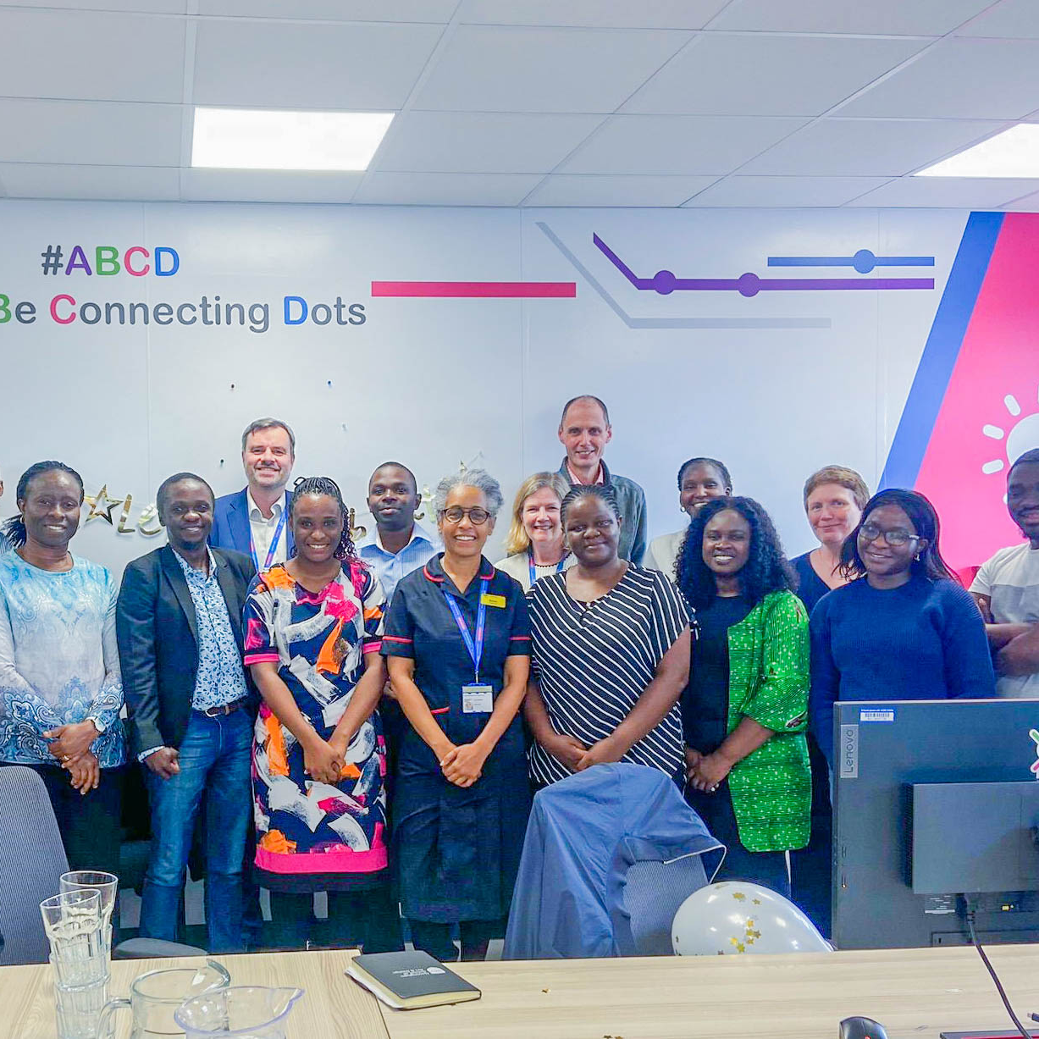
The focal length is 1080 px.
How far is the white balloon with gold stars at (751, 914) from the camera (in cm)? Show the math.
Endpoints: (672, 945), (828, 942)
Actual span ≈ 30.5 cm
Span in the image = √((828 − 672)² + (945 − 942)²) = 156 px
Distance = focal length × actual span ÷ span in the image = 1080 × 30.5 ÷ 156 = 211.2 cm
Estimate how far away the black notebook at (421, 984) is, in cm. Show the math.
Endpoints: (345, 971), (480, 997)
Actual span ≈ 23.2 cm
Span in the image = √((480 − 345)² + (997 − 971)²) = 137 px
Distance = focal length × actual span ÷ span in the image = 1080 × 23.2 ÷ 137 = 182.9 cm
